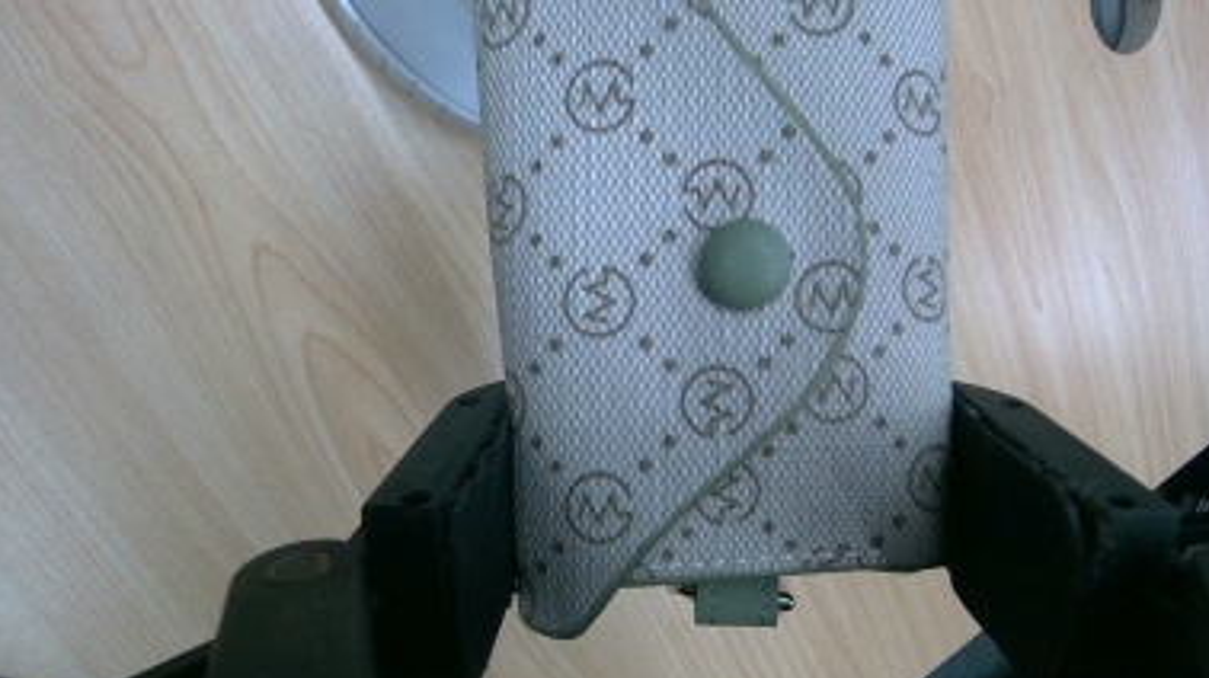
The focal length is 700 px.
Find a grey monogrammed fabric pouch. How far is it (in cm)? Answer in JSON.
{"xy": [734, 430], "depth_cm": 7.7}
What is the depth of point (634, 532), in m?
0.079
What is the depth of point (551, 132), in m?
0.075
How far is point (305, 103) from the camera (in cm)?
20.1
